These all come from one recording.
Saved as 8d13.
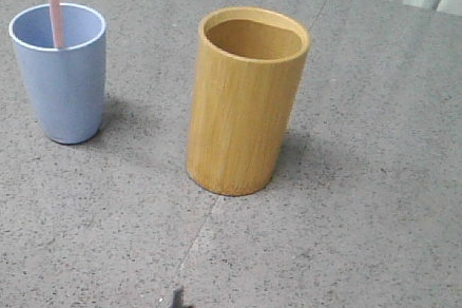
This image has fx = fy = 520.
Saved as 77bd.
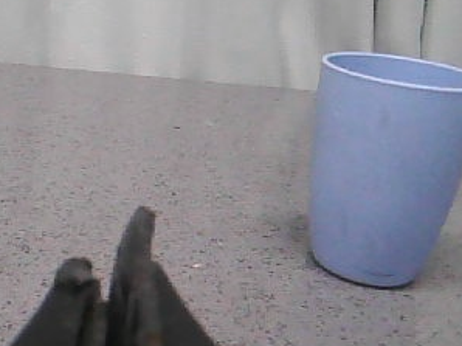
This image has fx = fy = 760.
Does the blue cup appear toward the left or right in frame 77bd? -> right
